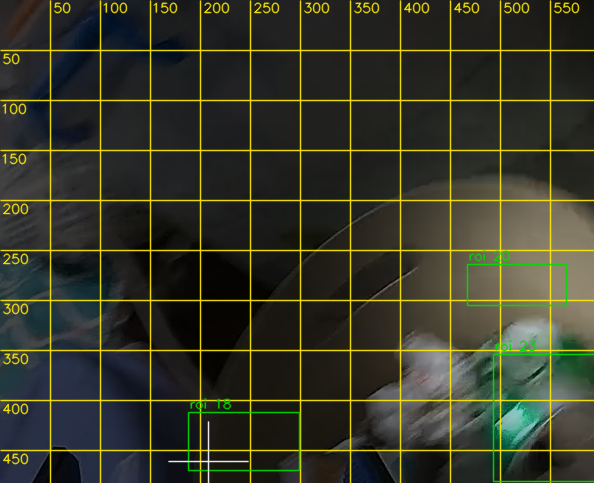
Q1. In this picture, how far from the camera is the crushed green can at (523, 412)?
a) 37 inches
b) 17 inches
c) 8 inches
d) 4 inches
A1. c)

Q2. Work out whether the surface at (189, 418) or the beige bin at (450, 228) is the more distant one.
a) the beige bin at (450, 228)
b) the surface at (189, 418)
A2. b)

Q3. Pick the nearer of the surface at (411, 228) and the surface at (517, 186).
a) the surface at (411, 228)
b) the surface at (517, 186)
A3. b)

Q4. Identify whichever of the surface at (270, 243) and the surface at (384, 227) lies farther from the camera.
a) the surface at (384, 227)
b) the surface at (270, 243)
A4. b)

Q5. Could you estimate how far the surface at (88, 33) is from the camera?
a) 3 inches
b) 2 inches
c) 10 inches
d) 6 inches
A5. c)

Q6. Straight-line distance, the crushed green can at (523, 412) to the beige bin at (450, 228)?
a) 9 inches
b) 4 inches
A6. b)

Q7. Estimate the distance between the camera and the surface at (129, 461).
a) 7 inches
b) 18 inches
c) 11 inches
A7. c)

